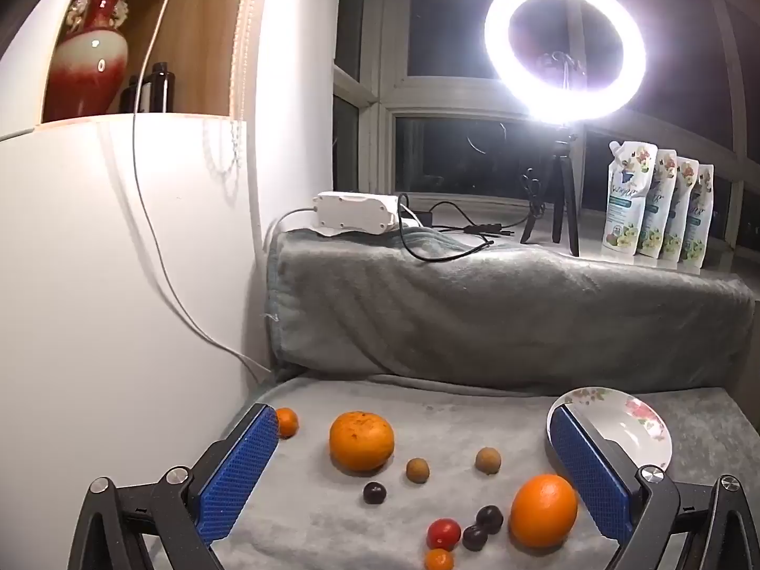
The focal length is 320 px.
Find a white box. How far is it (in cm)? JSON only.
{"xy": [355, 213], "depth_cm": 42.8}
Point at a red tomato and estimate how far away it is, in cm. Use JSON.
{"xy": [444, 534], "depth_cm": 23.6}
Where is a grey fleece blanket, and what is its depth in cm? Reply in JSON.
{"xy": [326, 558], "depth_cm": 22.1}
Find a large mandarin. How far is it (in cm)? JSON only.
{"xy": [362, 440], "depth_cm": 31.3}
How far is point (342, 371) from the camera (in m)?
0.47
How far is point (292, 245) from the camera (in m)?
0.44
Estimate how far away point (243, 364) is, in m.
0.42
